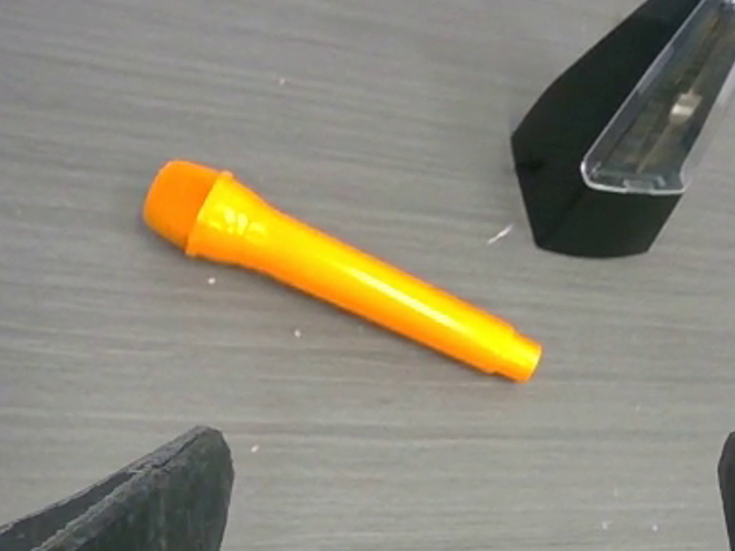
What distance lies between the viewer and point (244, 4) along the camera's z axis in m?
0.605

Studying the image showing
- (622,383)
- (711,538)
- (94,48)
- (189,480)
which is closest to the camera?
(189,480)

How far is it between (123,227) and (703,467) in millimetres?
377

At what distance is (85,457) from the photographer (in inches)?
16.59

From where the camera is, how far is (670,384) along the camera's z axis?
0.525 metres

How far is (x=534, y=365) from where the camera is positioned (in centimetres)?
50.8

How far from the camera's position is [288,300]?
0.492 metres

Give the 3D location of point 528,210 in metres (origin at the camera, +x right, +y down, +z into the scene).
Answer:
(0.113, -0.045, 0.568)

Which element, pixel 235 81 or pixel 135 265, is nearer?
pixel 135 265

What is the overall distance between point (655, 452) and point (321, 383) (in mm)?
213

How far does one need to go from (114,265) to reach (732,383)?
1.308 ft

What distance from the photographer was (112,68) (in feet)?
1.800

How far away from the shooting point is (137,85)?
1.791 feet

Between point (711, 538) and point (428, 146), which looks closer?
point (711, 538)

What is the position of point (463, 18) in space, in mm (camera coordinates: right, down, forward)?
(78, -199, 658)

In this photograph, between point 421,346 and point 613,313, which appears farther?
point 613,313

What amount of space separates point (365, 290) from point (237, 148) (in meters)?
0.135

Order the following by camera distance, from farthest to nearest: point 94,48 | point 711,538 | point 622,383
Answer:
point 94,48 > point 622,383 > point 711,538

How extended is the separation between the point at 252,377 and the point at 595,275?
0.245m

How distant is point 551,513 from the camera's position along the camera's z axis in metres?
0.459

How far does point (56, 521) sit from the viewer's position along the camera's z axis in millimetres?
105

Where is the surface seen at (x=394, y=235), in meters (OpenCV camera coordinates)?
(0.020, -0.025, 0.534)
